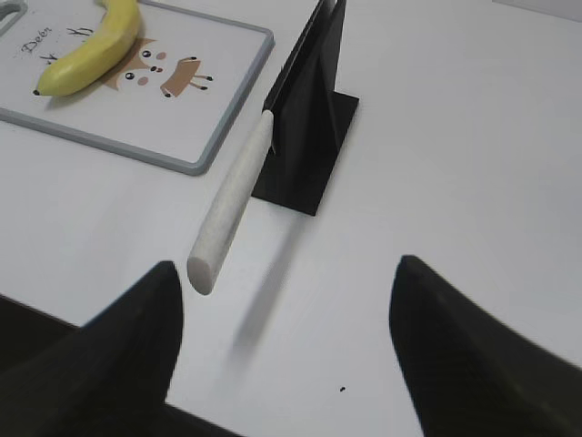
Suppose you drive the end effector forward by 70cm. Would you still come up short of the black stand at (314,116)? nope
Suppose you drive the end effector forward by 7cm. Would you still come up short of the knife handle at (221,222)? yep
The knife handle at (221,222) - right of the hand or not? nope
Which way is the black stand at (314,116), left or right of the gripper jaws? right
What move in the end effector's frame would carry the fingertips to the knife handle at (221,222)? left 3.6cm / down 4.4cm / forward 13.1cm
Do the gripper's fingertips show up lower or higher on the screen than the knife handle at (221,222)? lower
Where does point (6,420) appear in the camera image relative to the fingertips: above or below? below
